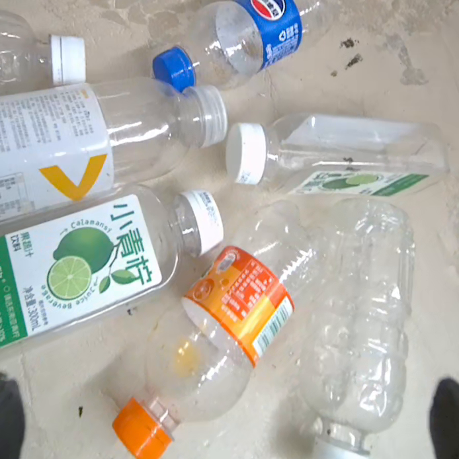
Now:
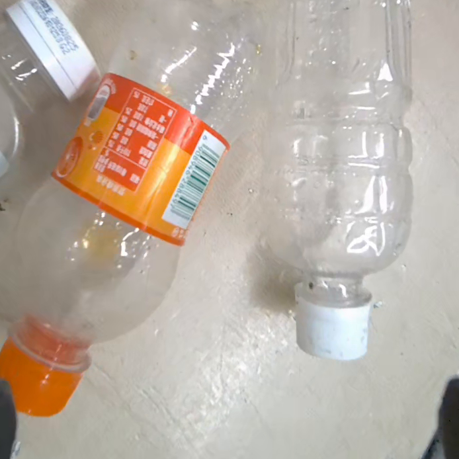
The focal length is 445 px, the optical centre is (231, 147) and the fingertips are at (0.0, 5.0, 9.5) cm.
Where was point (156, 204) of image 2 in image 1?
[251, 334]
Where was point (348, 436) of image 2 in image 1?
out of view
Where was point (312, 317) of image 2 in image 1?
[326, 455]
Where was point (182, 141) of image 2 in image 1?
[272, 299]
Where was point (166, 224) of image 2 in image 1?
[253, 349]
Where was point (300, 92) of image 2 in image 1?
[338, 291]
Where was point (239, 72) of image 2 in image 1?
[309, 266]
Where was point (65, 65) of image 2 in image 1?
[208, 234]
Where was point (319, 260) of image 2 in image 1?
[337, 410]
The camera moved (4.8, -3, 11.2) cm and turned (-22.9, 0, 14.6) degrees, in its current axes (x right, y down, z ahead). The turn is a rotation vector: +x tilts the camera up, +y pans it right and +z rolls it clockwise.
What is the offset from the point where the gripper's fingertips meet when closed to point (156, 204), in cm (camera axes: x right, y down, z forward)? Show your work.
In image 1: (251, 334)
Lens distortion: small
Corrected for the turn = (251, 334) rotated by (22.9, 0, -14.6) degrees = (271, 138)
Shift in x = 271 - 156 = 115 px
Pixels from centre = 271 - 231 = 40 px
Depth = (focal length * move right - pixels from centre * move ahead) / shift = (445 * 4.8 - 40 * 11.2) / 115 = (2136 - 448) / 115 = 1688 / 115 = 14.7 cm
Right of the camera = (x - centre x) * depth / focal length = (156 - 231) * 14.7 / 445 = -2.5 cm
Down from the camera = (y - centre y) * depth / focal length = (204 - 147) * 14.7 / 445 = 1.9 cm
Offset = (right, down, depth) - fingertips = (-2.5, 1.9, 14.7) - (0.0, 5.0, 9.5) = (-2.5, -3.1, 5.2) cm
Is that point where the fingertips would close? no
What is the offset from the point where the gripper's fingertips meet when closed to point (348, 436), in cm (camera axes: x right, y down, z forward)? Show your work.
In image 1: out of view, so can't triangulate
Depth: about 22.4 cm
Right of the camera: about 5.9 cm
Down from the camera: about 13.6 cm
Offset = (right, down, depth) - fingertips = (5.9, 13.6, 22.4) - (0.0, 5.0, 9.5) = (5.9, 8.6, 12.9) cm
Is that point where the fingertips would close? no
